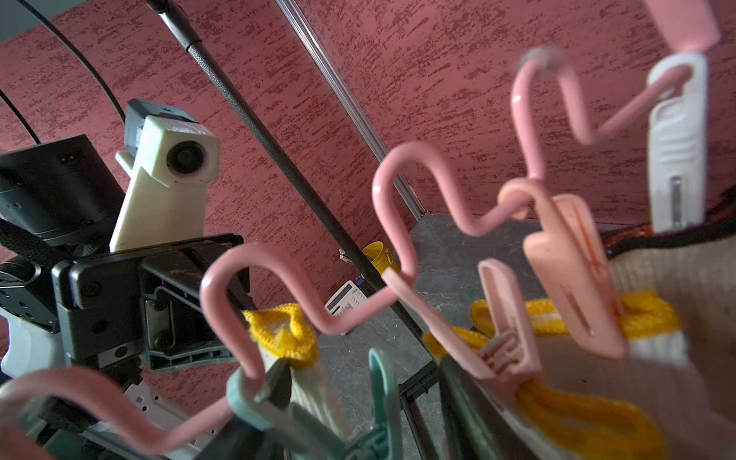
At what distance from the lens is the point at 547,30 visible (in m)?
0.371

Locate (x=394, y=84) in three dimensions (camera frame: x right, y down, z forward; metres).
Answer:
(0.079, -0.337, 0.661)

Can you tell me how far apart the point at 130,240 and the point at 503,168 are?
653 millimetres

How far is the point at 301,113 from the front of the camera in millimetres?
789

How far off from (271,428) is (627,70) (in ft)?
1.720

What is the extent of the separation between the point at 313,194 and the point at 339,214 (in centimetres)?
54.2

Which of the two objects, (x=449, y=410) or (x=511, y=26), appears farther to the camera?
(x=511, y=26)

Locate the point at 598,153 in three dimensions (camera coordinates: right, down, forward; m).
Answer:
(0.398, -0.113, 0.435)

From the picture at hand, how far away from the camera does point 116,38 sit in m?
0.590

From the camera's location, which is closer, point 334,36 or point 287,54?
point 334,36

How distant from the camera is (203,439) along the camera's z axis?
40.5 cm

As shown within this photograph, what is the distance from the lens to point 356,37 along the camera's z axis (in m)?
0.647

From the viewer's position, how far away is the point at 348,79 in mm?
786

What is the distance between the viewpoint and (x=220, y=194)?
0.712m

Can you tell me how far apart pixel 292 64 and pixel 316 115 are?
146 mm

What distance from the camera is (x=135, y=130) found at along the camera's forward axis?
0.473ft

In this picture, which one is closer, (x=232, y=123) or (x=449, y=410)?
(x=449, y=410)

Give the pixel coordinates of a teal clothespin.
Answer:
(383, 383)
